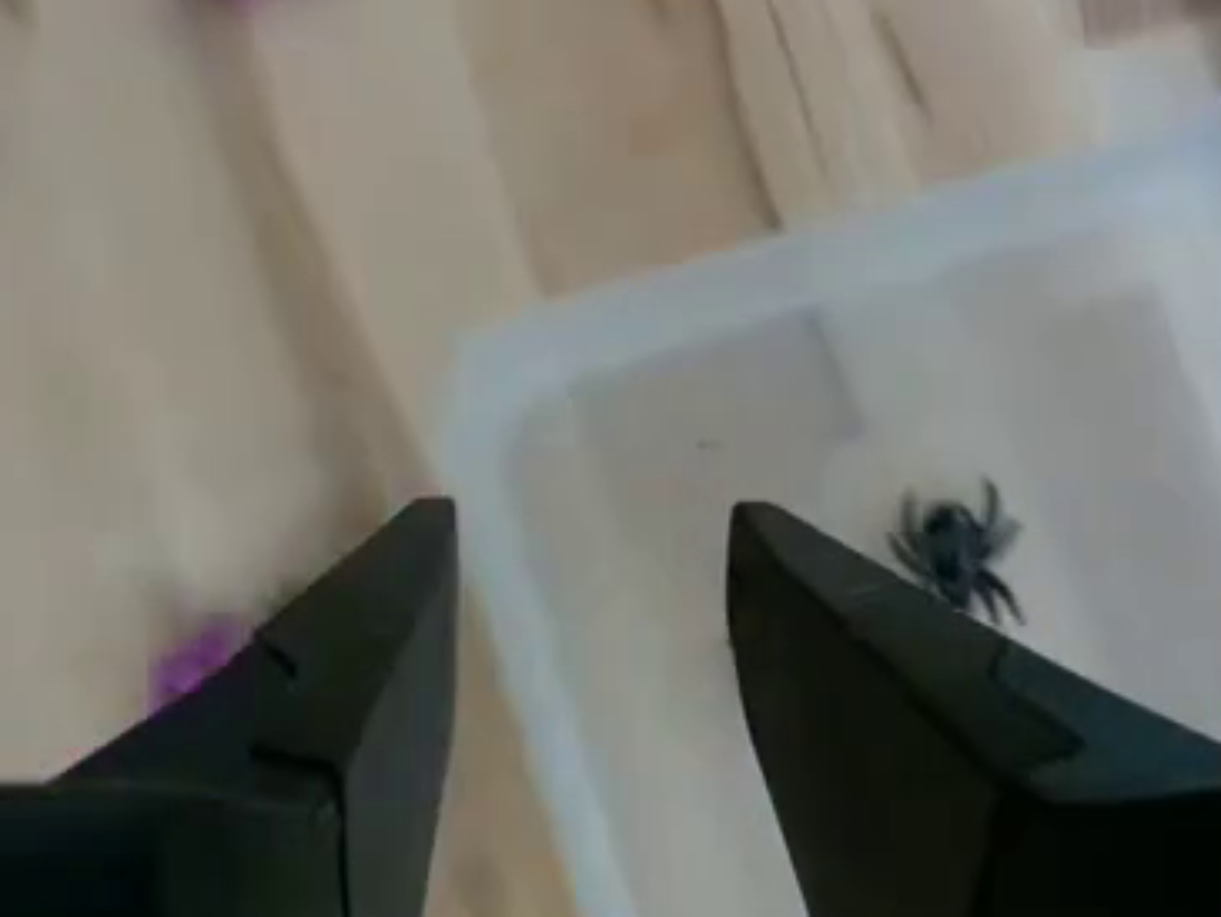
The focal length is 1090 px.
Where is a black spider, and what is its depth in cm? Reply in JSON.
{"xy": [961, 550], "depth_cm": 22.7}
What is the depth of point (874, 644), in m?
0.075
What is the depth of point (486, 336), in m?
0.231
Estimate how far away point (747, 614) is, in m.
0.100
